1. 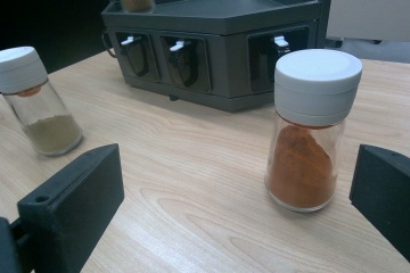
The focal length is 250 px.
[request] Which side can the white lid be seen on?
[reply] Left.
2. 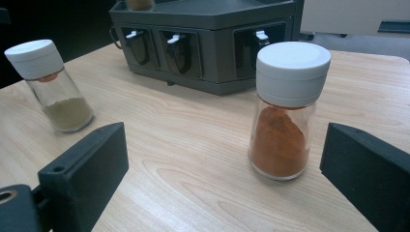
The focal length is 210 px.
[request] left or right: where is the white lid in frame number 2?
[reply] Left.
